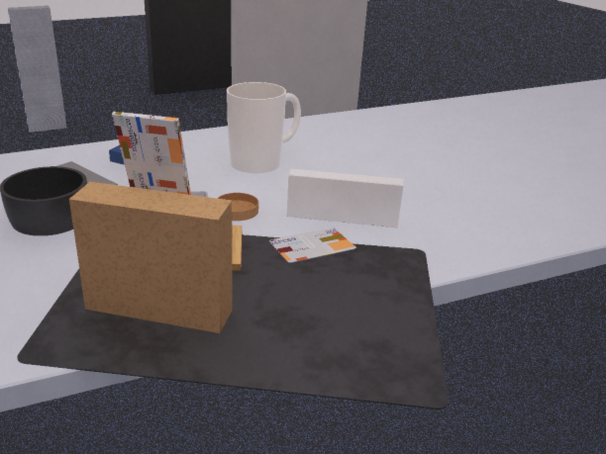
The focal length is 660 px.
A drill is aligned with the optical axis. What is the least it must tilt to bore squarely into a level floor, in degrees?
62

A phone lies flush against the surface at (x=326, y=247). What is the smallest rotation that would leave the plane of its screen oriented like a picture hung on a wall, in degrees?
90

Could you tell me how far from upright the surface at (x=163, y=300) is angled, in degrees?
0

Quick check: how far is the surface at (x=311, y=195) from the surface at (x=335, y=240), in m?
0.07

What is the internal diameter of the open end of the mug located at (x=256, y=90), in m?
0.08

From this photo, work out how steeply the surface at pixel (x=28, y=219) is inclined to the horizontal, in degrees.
85

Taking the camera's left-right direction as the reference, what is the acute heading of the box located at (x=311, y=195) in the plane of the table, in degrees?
8

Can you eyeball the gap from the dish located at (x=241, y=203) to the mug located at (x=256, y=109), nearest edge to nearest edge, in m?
0.09

